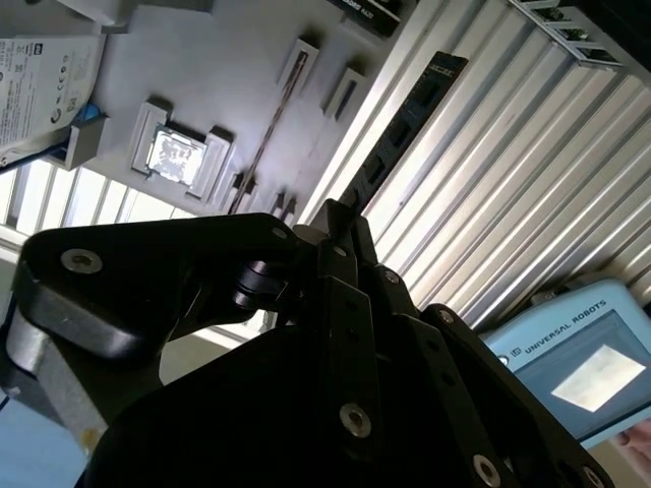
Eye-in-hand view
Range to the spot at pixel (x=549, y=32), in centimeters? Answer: 26 centimeters
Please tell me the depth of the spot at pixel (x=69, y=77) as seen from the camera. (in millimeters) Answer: 238 millimeters
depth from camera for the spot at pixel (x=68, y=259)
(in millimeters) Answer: 71 millimeters
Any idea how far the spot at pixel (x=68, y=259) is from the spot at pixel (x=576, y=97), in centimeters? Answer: 34 centimeters
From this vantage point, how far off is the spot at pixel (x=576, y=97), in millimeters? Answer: 291 millimeters
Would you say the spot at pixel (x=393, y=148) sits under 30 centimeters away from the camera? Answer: yes
